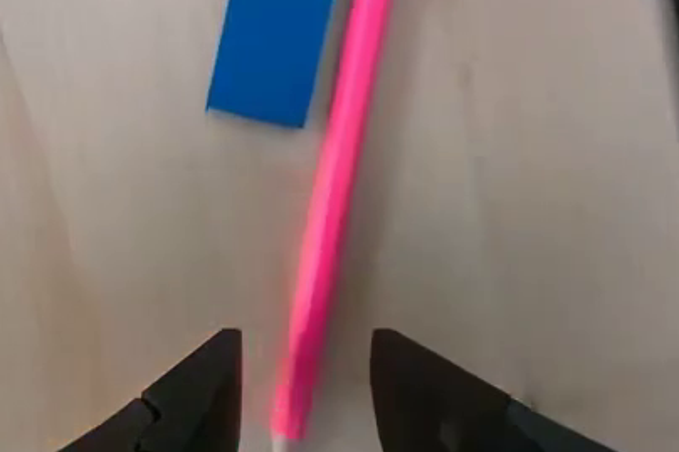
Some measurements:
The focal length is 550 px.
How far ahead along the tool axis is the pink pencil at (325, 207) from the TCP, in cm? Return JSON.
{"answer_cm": 1.9}

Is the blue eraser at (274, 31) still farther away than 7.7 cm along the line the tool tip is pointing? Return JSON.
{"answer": false}

